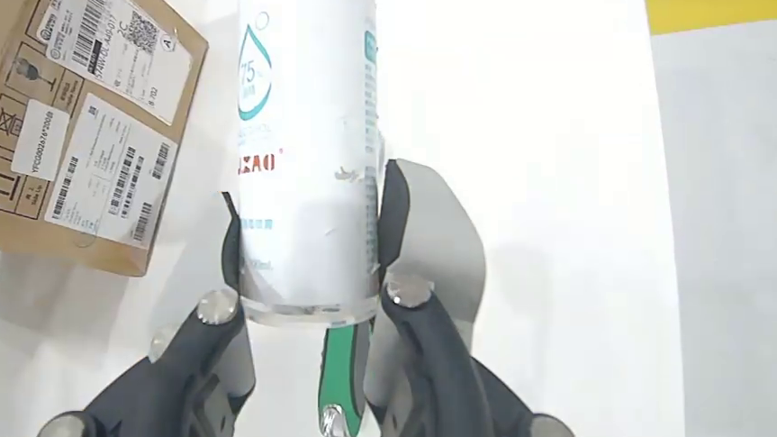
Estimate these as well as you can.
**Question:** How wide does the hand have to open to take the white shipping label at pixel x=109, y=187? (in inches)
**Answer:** 3.4

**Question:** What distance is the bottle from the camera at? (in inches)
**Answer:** 4.1

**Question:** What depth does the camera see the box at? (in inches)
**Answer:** 10.4

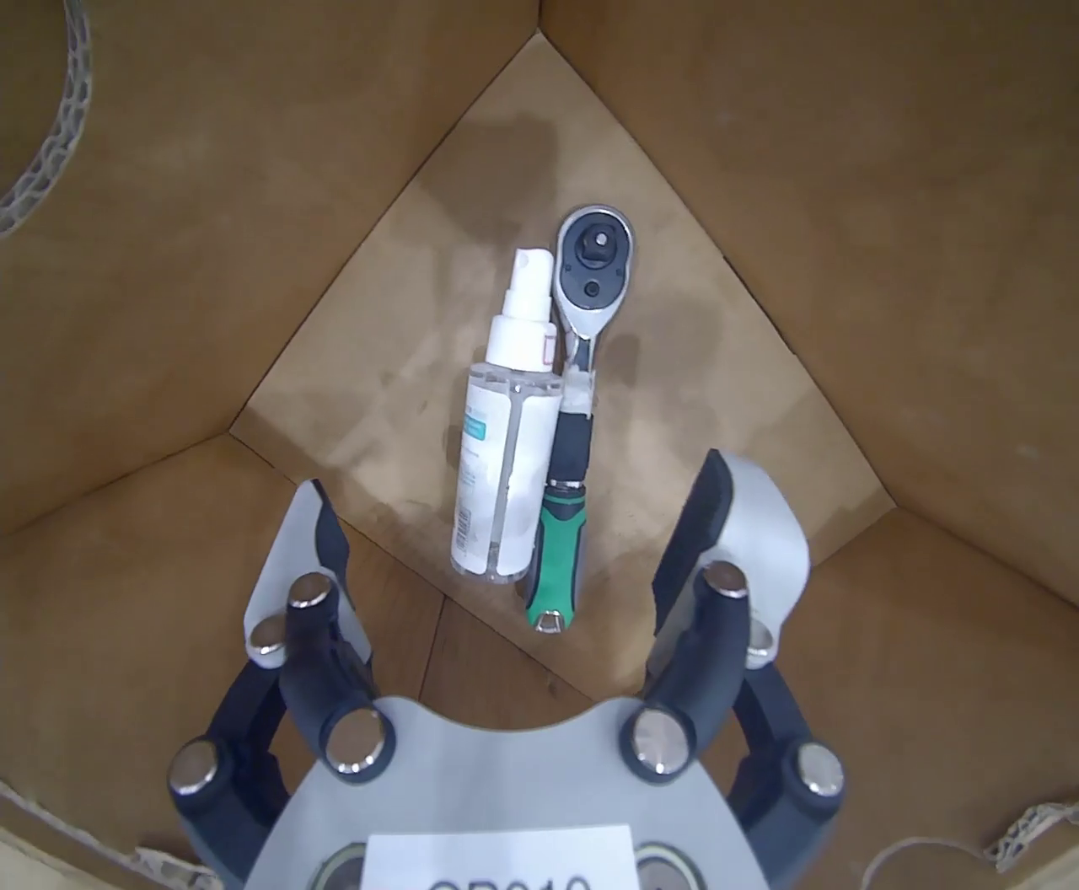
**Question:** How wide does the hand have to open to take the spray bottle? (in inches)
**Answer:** 1.5

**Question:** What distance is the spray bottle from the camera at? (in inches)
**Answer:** 6.2

